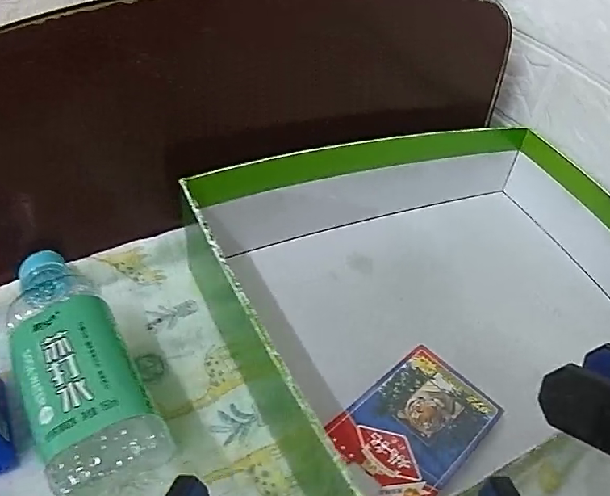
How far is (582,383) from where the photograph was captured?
11.6cm

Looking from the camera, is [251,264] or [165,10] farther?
[251,264]

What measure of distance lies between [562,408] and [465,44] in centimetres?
27.6

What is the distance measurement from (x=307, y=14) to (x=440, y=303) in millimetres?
193

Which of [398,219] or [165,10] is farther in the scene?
[398,219]

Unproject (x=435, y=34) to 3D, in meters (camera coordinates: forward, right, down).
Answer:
(0.301, 0.081, -0.146)

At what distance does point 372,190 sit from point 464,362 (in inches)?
5.25

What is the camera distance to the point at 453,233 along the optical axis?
0.36m

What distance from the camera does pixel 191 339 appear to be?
10.61 inches

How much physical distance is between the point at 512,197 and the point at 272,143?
22.1 centimetres

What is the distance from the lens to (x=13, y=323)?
20.7 centimetres

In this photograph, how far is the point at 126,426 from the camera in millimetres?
171

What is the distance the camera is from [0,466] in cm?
19.2

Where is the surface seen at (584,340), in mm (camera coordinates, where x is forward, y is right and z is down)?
(292, 189, 55)

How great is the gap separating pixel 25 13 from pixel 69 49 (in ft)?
1.83

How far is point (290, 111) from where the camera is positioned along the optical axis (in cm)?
29.4

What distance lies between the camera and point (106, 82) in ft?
0.76

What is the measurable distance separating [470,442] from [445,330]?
85 mm

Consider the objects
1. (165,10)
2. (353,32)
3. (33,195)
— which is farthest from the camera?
(353,32)

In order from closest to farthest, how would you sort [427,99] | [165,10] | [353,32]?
[165,10] < [353,32] < [427,99]

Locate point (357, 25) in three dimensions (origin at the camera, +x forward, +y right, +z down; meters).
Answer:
(0.275, 0.028, -0.135)

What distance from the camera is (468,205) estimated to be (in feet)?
1.26
